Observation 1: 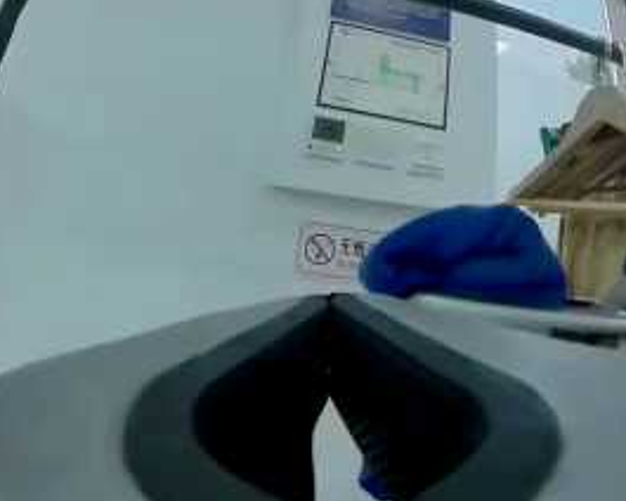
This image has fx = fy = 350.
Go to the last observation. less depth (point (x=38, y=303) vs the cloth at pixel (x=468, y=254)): the cloth at pixel (x=468, y=254)
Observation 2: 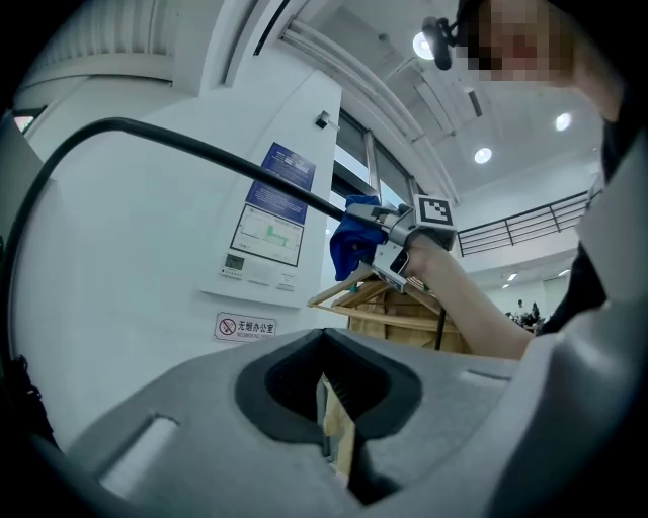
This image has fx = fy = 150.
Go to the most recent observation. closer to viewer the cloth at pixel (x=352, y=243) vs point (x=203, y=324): the cloth at pixel (x=352, y=243)
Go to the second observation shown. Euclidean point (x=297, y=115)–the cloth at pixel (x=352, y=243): 1264 millimetres
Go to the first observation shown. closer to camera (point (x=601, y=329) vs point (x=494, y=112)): point (x=601, y=329)
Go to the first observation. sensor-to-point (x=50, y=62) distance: 657 millimetres
